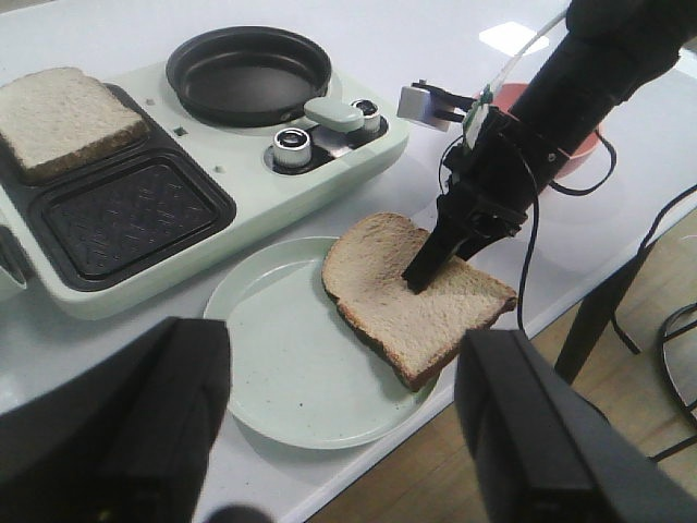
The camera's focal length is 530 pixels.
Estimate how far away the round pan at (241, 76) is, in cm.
52.3
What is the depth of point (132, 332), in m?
0.418
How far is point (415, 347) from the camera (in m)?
0.387
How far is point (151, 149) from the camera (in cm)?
48.1
